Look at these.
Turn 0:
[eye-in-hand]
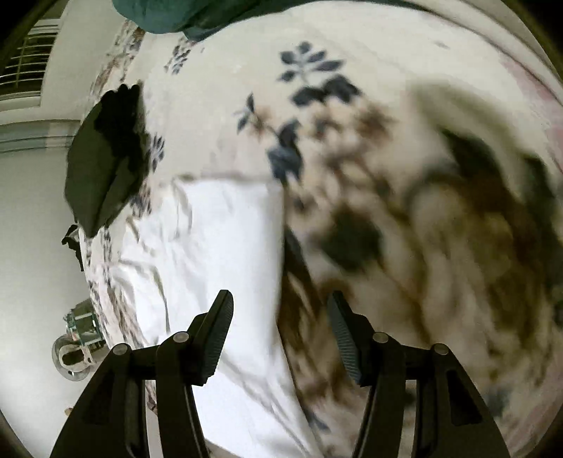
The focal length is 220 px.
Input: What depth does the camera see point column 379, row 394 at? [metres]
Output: approximately 0.044 m
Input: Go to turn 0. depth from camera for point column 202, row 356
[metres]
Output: approximately 0.066 m
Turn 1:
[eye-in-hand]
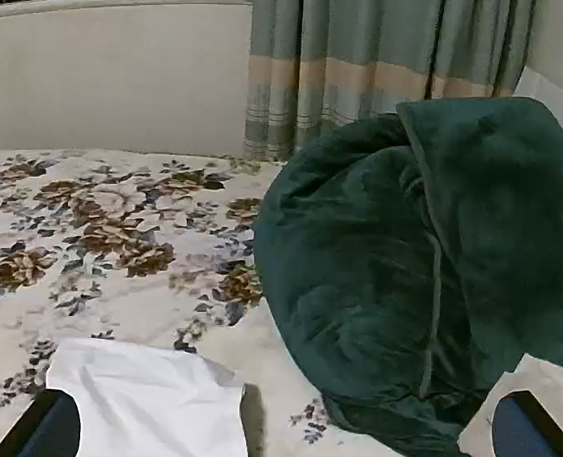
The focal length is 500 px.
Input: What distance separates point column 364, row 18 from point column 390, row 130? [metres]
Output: approximately 0.593 m
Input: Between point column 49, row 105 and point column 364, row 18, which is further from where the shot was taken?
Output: point column 49, row 105
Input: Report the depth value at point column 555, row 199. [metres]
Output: approximately 0.841 m
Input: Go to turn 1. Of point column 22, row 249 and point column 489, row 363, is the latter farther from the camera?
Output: no
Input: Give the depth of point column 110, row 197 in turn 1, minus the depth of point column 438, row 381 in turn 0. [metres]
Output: 1.329 m
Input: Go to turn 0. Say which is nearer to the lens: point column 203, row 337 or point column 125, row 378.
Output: point column 125, row 378
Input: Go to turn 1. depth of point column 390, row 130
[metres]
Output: approximately 1.088 m
